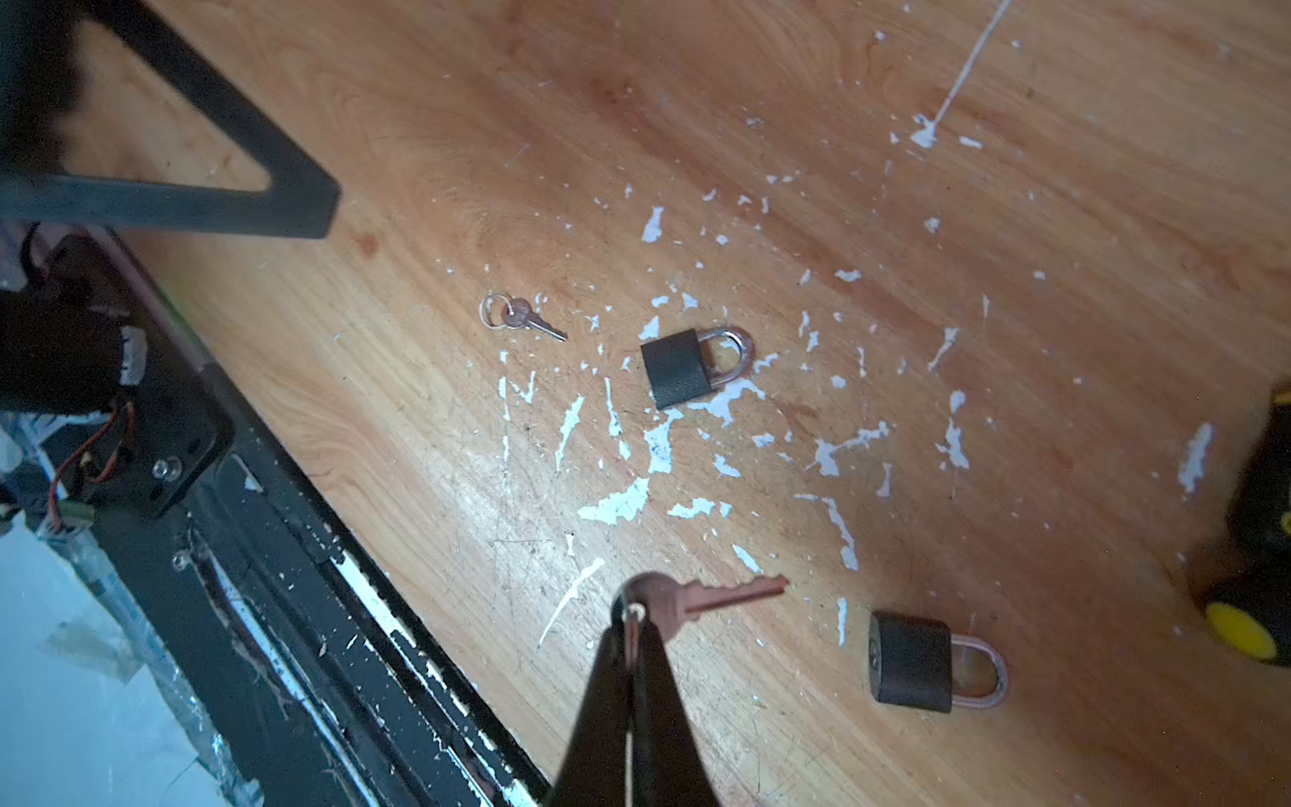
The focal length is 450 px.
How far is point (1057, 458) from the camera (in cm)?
19.8
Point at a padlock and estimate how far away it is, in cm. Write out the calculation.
Position in the image: (683, 379)
Edges: (648, 378), (751, 344)
Size in the image = sqrt((751 - 648)^2 + (378 - 344)^2) = 108 px
Real size: about 5.4 cm
Distance from the camera = focal length * real size / size in the image = 450 * 5.4 / 108 = 22.5 cm
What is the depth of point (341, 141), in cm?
29.1
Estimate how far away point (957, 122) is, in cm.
22.4
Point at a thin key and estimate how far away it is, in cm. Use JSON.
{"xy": [518, 317], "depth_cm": 25.0}
